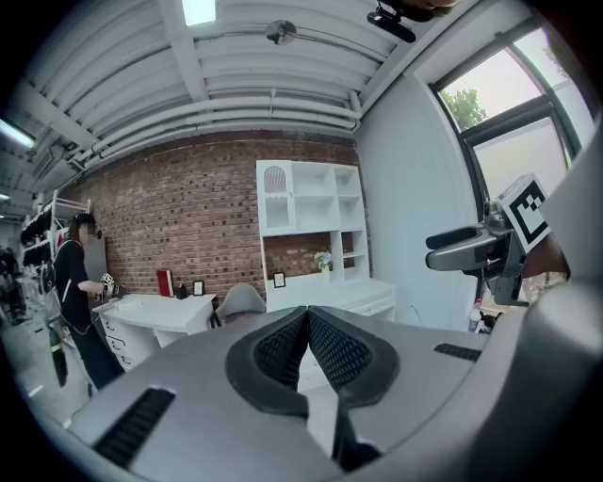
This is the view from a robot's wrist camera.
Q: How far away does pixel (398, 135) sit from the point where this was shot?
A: 3.7 ft
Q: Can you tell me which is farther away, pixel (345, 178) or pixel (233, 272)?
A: pixel (345, 178)
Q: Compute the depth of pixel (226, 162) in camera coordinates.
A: 4.3 ft
